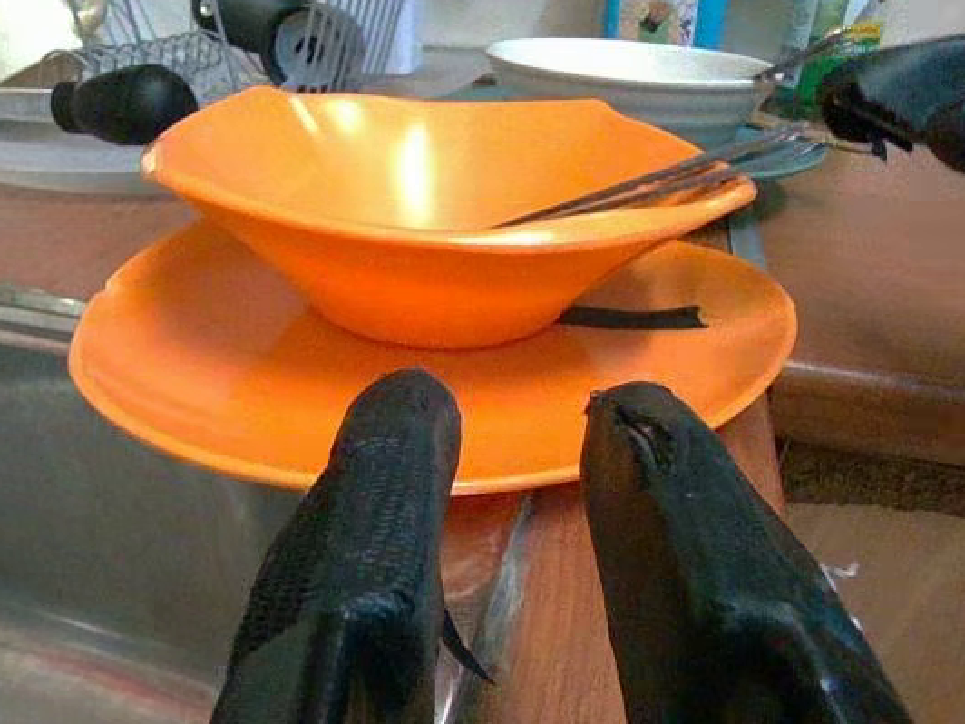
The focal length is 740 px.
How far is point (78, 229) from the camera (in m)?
0.353
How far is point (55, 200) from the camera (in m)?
0.392
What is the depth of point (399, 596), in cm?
6.1
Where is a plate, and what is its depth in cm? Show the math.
Pixel: (200, 351)
Opposite edges: (72, 348), (773, 377)
Apparent span = sqrt((773 - 72)^2 + (377 - 348)^2) = 702 px
Actual span: about 19.0 cm
Depth = focal length * actual span / apparent span = 740 * 19.0 / 702 = 20.0 cm
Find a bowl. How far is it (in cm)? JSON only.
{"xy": [369, 196], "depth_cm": 29.7}
